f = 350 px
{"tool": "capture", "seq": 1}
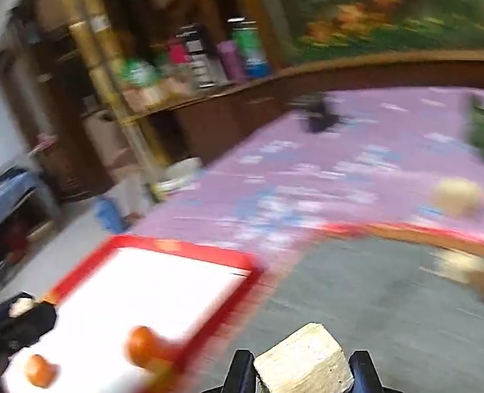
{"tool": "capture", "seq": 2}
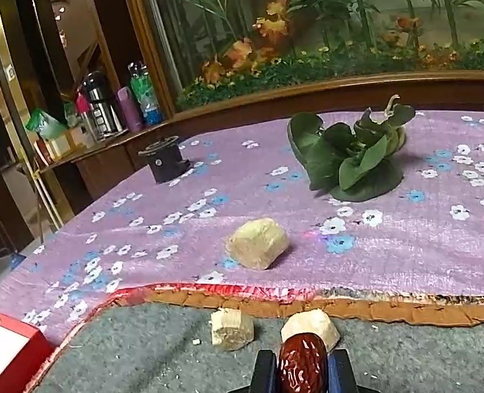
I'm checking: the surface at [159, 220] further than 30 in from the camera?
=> no
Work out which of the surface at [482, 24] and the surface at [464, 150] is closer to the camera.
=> the surface at [464, 150]
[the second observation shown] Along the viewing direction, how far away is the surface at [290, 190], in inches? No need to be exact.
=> roughly 15 in
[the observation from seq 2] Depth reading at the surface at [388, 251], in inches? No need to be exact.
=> roughly 9 in
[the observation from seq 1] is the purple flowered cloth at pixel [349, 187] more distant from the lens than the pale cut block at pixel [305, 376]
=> yes
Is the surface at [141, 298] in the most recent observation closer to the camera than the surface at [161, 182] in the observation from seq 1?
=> yes
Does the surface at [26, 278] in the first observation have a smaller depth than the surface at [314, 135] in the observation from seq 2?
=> no
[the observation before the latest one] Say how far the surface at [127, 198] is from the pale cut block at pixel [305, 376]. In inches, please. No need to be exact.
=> roughly 132 in
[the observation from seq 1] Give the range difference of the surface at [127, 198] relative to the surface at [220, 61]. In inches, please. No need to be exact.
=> roughly 57 in
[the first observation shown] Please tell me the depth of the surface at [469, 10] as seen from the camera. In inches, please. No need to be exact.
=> roughly 39 in
